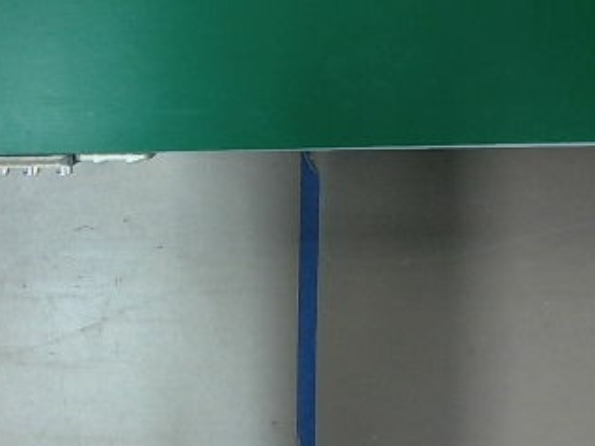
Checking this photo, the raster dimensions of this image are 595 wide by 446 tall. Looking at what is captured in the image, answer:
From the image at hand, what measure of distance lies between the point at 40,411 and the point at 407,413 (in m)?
0.199

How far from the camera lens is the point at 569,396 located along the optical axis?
0.481 m

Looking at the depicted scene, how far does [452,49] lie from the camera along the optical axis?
374 mm

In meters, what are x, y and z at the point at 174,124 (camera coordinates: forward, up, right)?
(0.372, 0.043, -0.054)

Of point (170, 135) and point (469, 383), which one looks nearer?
point (170, 135)

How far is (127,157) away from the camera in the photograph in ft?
1.232

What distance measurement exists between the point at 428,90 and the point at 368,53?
0.100 feet

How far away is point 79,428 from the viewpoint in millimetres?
469

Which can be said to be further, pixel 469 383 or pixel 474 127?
pixel 469 383

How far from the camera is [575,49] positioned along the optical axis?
1.239ft

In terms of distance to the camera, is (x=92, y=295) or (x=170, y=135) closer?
(x=170, y=135)

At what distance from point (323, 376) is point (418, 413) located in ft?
0.182

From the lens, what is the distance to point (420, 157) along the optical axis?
45.1 cm

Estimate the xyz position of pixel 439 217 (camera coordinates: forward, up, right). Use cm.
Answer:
(45.7, 0.3, 7.3)

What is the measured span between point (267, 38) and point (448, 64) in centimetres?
7.9

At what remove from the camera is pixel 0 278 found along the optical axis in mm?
450

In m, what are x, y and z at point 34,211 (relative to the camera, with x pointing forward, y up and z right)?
(0.444, 0.006, -0.138)

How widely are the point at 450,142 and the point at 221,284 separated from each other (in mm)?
149

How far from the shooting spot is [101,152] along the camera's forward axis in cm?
37.2

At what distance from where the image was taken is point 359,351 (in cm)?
46.9

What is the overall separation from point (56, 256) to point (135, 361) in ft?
0.230
